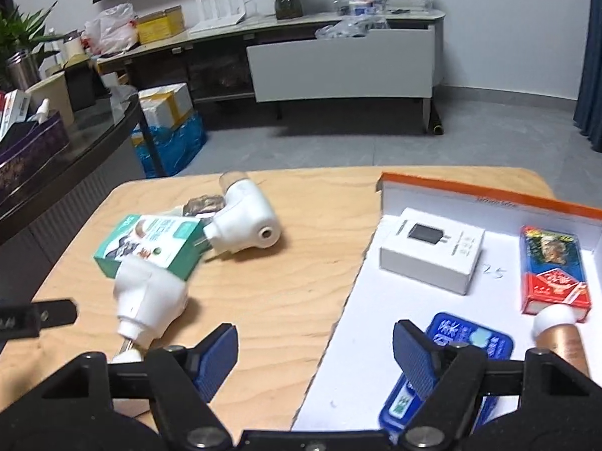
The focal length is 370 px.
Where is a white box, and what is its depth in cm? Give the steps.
Location: (433, 249)
Opposite edges: (387, 236), (476, 263)
Size in the image = √((476 - 387)² + (263 - 236)²) = 93 px
True size ≈ 7.5 cm
Depth = focal length · true size / size in the image = 370 · 7.5 / 93 = 29.8 cm
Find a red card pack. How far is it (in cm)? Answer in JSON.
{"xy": [551, 269], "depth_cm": 26.2}
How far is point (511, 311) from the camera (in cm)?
26.0
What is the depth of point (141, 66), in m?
1.302
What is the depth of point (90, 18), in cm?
144.9
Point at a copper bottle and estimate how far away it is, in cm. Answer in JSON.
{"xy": [563, 341], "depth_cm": 20.2}
